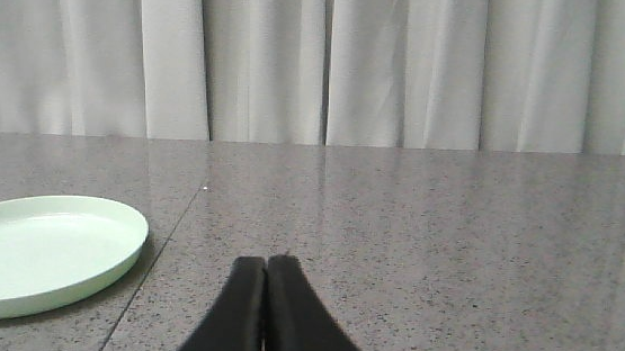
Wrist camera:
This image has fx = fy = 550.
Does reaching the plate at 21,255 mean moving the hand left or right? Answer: Left.
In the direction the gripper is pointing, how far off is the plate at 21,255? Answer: 11.3 inches.
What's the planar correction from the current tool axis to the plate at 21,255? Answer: Left by 7.5 inches, down by 6.4 inches.
